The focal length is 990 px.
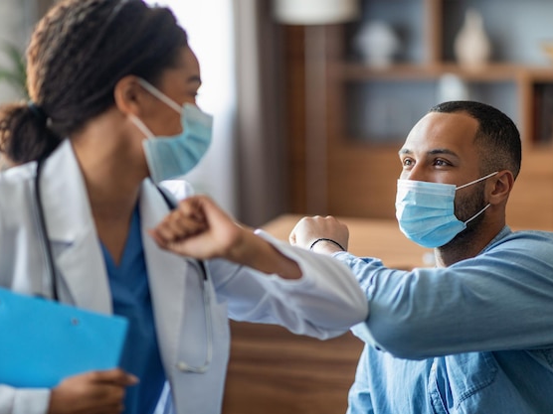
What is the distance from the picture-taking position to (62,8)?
1349 millimetres

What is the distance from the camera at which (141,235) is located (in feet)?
4.75

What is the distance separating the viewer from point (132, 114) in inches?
52.8

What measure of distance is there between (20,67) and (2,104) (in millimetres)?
1993

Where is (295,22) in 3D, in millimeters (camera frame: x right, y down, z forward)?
(96, -917, 4923)

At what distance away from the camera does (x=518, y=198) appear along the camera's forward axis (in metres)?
5.16

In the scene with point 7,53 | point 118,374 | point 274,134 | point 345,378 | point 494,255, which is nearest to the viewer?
point 118,374

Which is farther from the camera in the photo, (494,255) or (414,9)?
(414,9)

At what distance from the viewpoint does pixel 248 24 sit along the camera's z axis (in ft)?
16.3

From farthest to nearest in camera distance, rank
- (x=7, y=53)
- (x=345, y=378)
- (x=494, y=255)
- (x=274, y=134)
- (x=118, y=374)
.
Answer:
1. (x=274, y=134)
2. (x=7, y=53)
3. (x=345, y=378)
4. (x=494, y=255)
5. (x=118, y=374)

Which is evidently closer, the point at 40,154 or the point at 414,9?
the point at 40,154

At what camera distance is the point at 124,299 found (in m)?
1.39

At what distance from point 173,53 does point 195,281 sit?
1.09 ft

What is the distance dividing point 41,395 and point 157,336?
0.71 ft

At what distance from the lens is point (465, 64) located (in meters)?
5.26

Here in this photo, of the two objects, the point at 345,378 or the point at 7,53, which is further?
the point at 7,53

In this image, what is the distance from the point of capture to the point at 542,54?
17.4 feet

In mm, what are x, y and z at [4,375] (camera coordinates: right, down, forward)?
(-346, 215, 1261)

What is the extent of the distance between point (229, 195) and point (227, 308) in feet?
11.8

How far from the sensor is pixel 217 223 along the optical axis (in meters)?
1.31

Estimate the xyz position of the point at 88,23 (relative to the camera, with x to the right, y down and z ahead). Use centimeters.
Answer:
(-25, -24, 131)

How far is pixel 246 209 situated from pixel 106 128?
385 centimetres

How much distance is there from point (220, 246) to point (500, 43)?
4358mm
